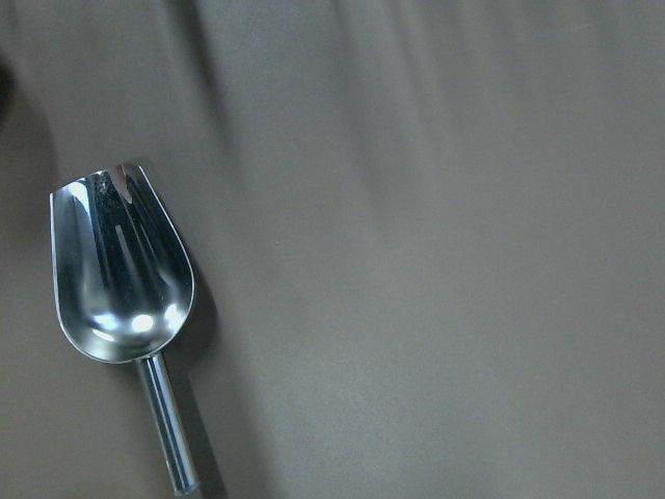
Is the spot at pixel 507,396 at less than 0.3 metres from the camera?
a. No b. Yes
a
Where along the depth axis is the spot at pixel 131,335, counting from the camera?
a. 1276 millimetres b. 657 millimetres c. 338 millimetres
c
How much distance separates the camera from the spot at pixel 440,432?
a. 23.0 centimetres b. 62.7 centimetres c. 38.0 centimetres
c
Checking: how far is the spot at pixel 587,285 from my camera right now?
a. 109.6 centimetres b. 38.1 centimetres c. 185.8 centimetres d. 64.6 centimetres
b
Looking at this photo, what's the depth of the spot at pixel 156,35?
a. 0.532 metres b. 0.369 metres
b
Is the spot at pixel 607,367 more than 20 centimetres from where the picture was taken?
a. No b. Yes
b
